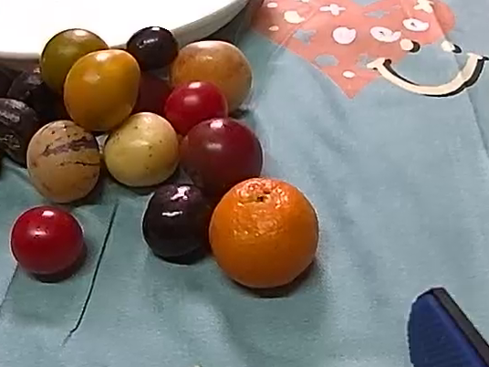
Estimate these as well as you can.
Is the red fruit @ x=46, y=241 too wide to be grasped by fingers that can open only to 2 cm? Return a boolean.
True
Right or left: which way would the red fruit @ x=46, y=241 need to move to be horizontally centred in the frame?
Right
